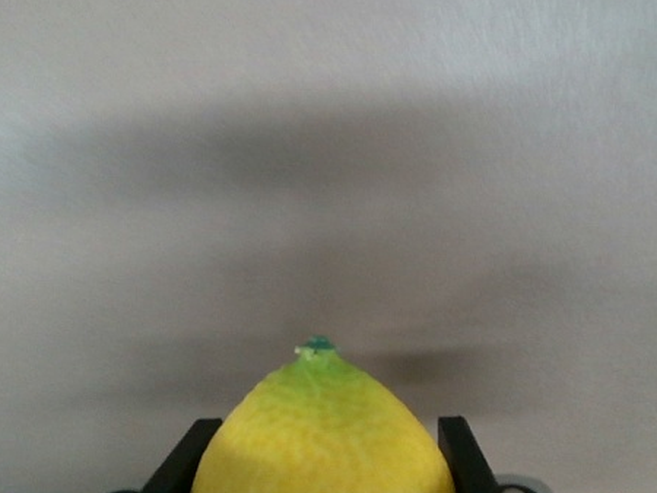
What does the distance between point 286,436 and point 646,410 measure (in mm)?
132

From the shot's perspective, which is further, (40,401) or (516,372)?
(40,401)

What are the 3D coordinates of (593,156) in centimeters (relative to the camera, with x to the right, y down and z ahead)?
(7.9, -2.7, 16.1)

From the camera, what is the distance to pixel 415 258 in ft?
0.58

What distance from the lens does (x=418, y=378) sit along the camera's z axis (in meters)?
0.19

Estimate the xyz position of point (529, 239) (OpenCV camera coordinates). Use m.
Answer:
(0.062, -0.002, 0.171)

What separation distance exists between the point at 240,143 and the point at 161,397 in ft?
0.31

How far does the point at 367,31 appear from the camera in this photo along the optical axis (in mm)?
162

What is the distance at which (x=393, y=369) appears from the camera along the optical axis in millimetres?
189

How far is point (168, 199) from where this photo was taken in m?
0.19

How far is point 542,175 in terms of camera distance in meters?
0.17

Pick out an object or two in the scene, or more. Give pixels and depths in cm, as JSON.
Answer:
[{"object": "yellow lemon", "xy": [321, 477], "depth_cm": 10.4}]

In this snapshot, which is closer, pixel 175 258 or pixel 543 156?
pixel 543 156

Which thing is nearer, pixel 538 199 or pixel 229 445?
pixel 229 445

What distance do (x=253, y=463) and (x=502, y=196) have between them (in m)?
0.11

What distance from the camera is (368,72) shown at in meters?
0.17

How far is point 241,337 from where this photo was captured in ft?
0.64

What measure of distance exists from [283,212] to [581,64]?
3.90 inches
